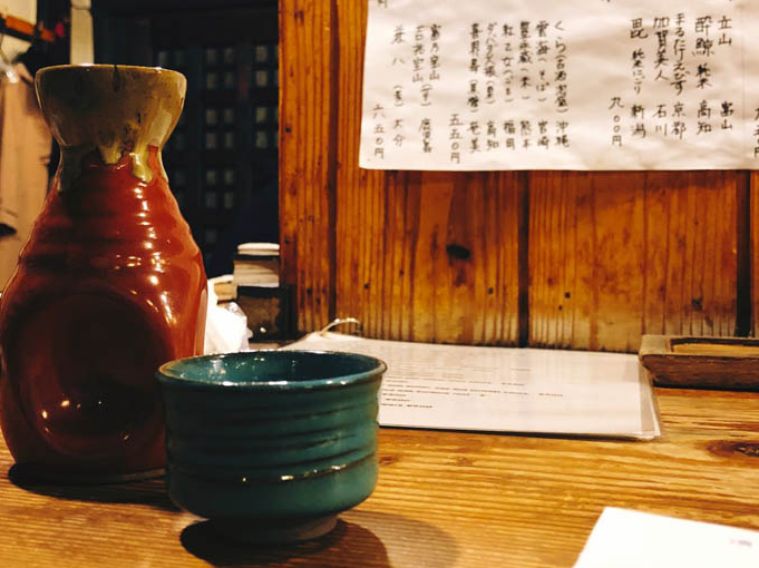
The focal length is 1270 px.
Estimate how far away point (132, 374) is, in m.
0.46
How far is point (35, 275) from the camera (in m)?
0.46
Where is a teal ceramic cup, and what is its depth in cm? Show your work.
Location: (271, 439)
Endpoints: (166, 446), (376, 432)
Size in the image = sqrt((376 - 166)**2 + (446 - 432)**2) = 210 px
Physical size ~ 6.7 cm
Depth = focal length * physical size / size in the image = 1270 * 6.7 / 210 = 40.5 cm
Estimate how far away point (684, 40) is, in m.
0.67
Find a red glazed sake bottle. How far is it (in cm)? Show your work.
Location: (98, 285)
Endpoints: (75, 479), (125, 68)
Size in the image = sqrt((125 - 75)**2 + (479 - 68)**2) = 414 px
Physical size ~ 15.1 cm
Depth = focal length * physical size / size in the image = 1270 * 15.1 / 414 = 46.3 cm
